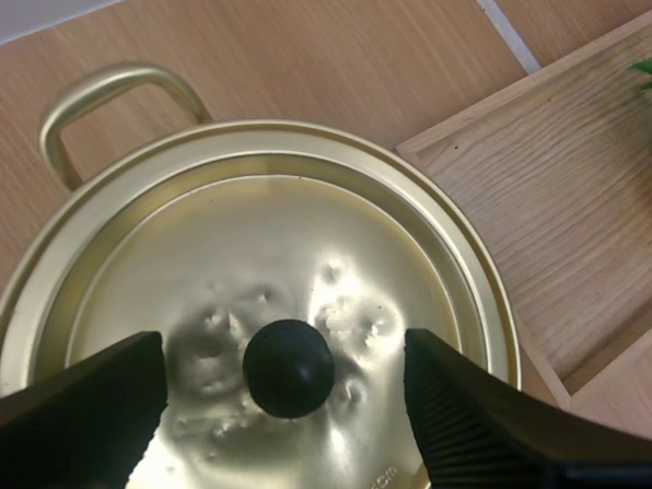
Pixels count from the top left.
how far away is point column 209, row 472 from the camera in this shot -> around 129 mm
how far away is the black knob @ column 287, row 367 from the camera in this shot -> around 112 mm
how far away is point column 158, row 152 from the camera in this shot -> around 142 mm
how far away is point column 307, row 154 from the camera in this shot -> around 155 mm
